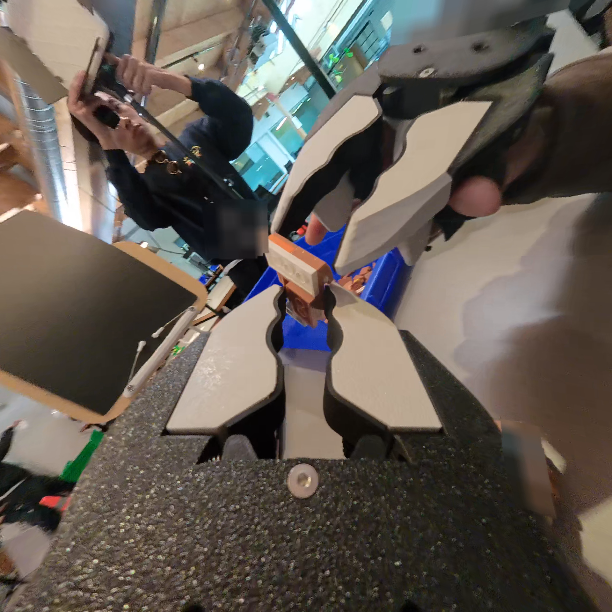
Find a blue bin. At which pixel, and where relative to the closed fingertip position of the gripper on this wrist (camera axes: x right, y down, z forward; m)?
[390,278], offset (0.115, -0.027, 0.200)

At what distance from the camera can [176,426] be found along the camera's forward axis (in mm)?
63

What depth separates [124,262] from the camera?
56.5 centimetres

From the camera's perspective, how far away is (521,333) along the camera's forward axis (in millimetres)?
213

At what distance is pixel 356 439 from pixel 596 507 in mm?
165

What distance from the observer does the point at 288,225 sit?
0.13 meters

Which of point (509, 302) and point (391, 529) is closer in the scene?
point (391, 529)

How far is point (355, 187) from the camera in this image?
16.4 centimetres

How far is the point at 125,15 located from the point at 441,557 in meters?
3.03

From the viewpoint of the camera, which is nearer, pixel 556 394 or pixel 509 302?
pixel 556 394

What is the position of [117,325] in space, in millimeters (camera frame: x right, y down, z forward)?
(-379, 39, 516)

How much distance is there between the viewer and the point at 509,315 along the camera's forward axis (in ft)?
0.75

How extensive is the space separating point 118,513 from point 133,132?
1025mm

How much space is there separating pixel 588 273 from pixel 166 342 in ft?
2.03

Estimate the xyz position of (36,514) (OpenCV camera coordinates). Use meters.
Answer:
(-2.847, 2.207, 2.713)

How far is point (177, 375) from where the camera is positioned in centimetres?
7.7

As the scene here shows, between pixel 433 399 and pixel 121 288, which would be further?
pixel 121 288

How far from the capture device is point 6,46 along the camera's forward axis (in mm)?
615
